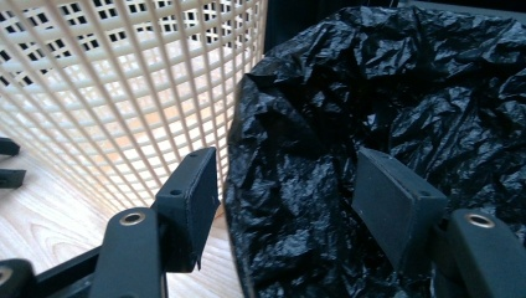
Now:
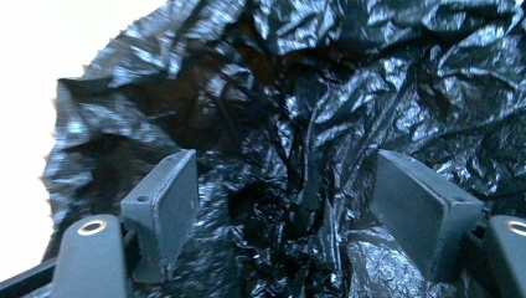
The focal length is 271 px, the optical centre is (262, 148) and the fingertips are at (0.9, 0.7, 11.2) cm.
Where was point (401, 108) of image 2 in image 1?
[463, 129]
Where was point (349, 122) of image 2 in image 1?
[417, 139]
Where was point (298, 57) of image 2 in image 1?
[372, 87]
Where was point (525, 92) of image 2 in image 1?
out of view
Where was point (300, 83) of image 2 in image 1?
[376, 106]
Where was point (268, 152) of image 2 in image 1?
[346, 162]
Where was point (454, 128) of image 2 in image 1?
[518, 142]
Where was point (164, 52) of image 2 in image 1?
[303, 65]
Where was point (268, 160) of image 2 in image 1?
[345, 170]
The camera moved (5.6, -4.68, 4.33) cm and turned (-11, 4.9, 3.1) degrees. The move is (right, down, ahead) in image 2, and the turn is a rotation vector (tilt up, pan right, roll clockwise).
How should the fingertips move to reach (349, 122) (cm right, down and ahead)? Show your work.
Match in image 1: (417, 139)
Lens distortion: small
Corrected for the turn = (417, 139) rotated by (11, -4.9, -3.1) degrees = (389, 80)
Parallax in y = 80 − 122 = -42 px
Pixels from centre = 80 − 148 = -68 px
Depth = (focal length × move down − pixels from centre × move ahead) / parallax = (271 × (-4.68) − (-68) × 4.33) / (-42) = (-1268.28 − (-294.44)) / (-42) = -973.84 / (-42) = 23.2 cm
Right of the camera = (x − centre x) × depth / focal length = (349 − 262) × 23.2 / 271 = 7.4 cm
Down from the camera = (y − centre y) × depth / focal length = (122 − 148) × 23.2 / 271 = -2.2 cm
From the fingertips = (right, down, depth) − fingertips = (7.4, -2.2, 23.2) − (0.9, 0.7, 11.2) = (6.5, -2.9, 12.0) cm
Is that point where the fingertips would close? no
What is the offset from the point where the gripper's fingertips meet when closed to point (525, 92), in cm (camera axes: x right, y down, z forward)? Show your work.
Match in image 1: out of view, so can't triangulate
Depth by eye ≈ 18.5 cm
Right of the camera ≈ 18.1 cm
Down from the camera ≈ -3.9 cm
From the fingertips = (right, down, depth) − fingertips = (18.1, -3.9, 18.5) − (0.9, 0.7, 11.2) = (17.2, -4.6, 7.3) cm
Is that point where the fingertips would close? no
